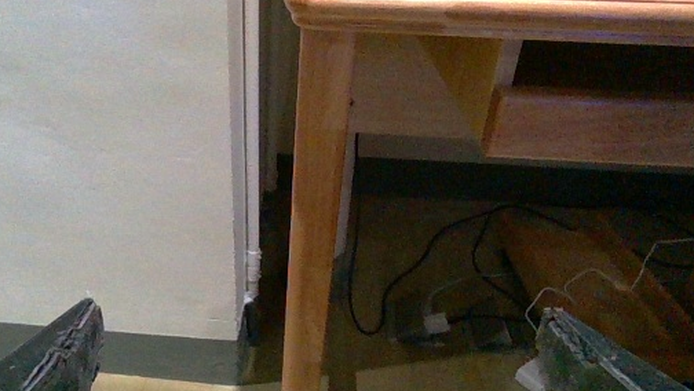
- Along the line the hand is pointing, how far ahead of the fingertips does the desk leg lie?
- 296 millimetres
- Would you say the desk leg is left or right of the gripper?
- right
